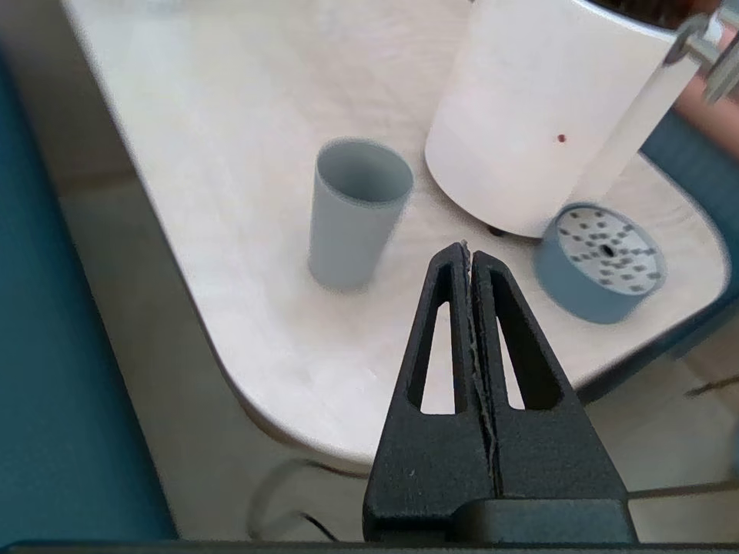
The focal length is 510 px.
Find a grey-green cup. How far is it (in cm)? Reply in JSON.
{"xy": [364, 175], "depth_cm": 42.1}
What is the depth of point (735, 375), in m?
1.47
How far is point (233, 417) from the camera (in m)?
1.04
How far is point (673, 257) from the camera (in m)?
0.62
